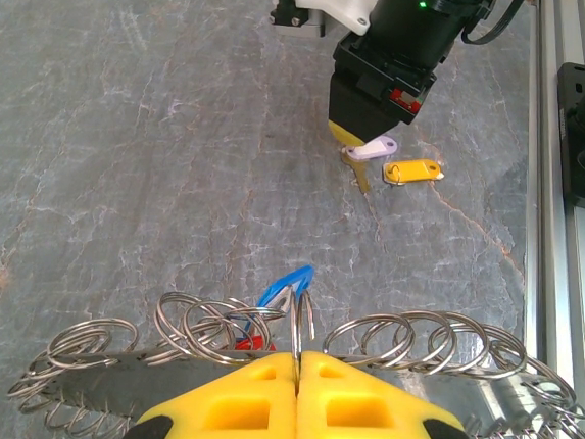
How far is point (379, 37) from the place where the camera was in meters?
0.24

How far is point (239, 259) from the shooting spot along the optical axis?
29.8 centimetres

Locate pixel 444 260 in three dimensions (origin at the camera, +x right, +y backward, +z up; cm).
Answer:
(11.5, -30.2, -3.1)

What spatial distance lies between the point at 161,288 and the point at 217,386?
22.4 centimetres

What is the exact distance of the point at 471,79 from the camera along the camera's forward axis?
43.1cm

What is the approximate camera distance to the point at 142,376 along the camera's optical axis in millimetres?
119

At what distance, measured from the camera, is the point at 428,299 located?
0.28 meters

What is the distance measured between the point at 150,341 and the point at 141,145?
184 millimetres

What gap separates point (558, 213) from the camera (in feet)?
1.09

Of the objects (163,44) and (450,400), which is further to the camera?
(163,44)

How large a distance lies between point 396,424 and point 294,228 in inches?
10.03

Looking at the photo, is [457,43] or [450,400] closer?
[450,400]

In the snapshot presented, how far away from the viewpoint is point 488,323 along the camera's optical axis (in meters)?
0.27

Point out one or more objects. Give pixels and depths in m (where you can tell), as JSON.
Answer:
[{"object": "blue key", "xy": [289, 282]}, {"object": "red key", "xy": [247, 342]}, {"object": "yellow key", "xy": [413, 171], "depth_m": 0.347}, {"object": "white key", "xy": [375, 148]}]

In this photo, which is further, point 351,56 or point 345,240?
point 345,240

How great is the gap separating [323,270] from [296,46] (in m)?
0.28

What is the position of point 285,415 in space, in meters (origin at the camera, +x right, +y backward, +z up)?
(-0.001, -0.064, -0.032)

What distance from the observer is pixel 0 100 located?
0.39 metres
